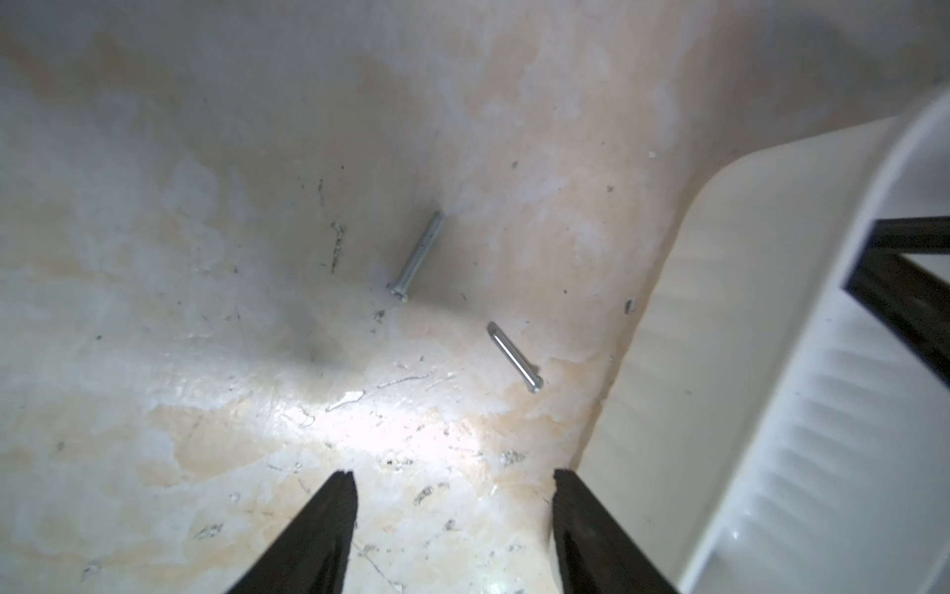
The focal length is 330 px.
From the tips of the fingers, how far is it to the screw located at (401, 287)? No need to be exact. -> About 7 cm.
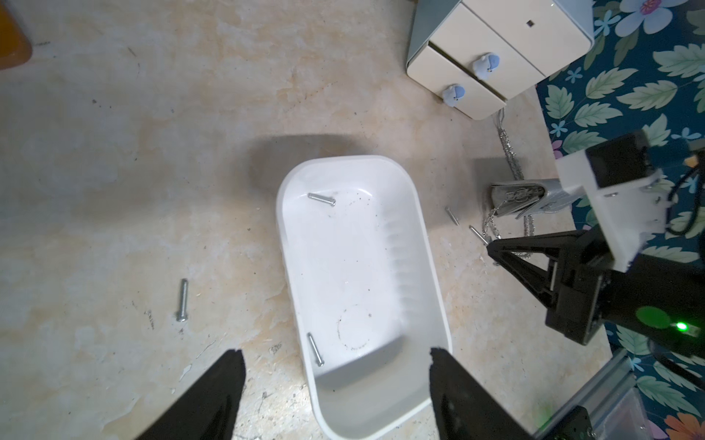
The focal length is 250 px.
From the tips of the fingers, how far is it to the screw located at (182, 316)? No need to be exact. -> About 20 cm.
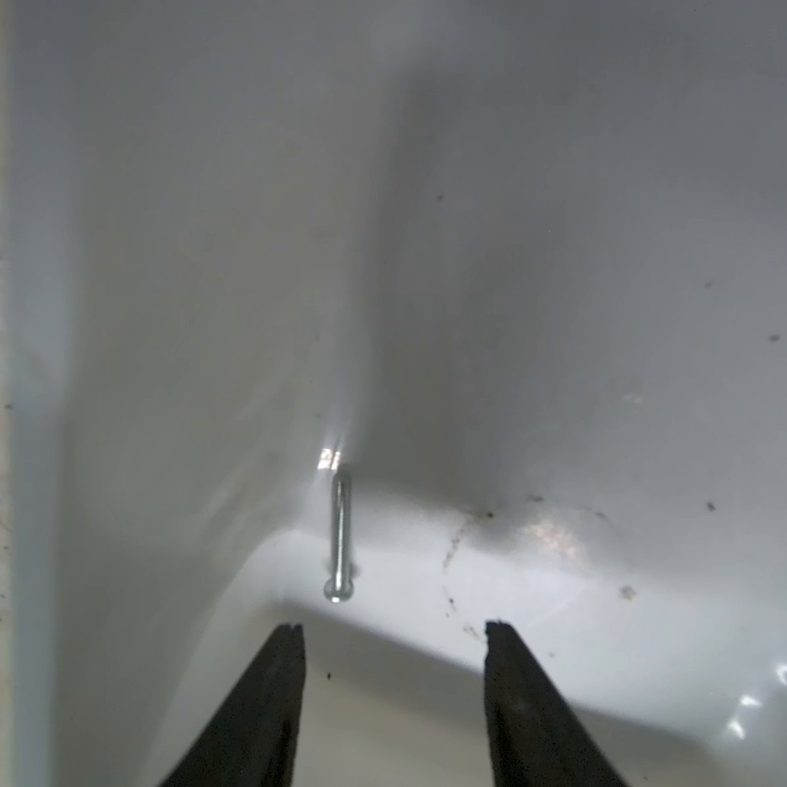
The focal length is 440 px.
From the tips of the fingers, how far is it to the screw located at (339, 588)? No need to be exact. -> About 3 cm.
